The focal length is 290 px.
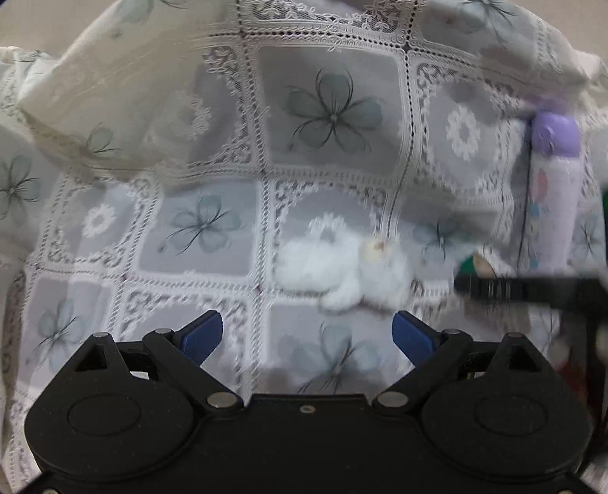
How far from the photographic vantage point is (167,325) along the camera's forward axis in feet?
0.687

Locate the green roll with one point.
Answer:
(471,265)

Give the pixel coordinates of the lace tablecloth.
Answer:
(333, 110)

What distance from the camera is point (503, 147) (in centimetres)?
22.2

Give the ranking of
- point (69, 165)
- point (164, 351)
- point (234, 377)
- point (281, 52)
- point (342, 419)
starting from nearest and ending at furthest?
point (342, 419), point (164, 351), point (281, 52), point (234, 377), point (69, 165)

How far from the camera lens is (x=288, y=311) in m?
0.231

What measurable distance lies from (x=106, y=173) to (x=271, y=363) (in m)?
0.268

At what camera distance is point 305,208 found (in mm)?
281

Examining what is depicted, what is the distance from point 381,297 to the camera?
220mm

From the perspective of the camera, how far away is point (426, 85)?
0.185 metres

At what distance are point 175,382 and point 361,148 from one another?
207 millimetres

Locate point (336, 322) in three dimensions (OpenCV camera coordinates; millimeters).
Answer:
(26, 62, 230)

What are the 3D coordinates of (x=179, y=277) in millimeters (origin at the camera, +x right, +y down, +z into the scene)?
(-109, 26, 235)

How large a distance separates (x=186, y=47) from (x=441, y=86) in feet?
0.648

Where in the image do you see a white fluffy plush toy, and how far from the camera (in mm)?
(345, 269), 228 mm

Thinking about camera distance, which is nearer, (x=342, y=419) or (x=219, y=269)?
(x=342, y=419)

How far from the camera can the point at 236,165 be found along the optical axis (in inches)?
10.18

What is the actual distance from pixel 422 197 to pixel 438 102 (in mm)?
90

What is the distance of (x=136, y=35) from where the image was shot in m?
0.136

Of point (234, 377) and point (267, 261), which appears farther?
point (267, 261)
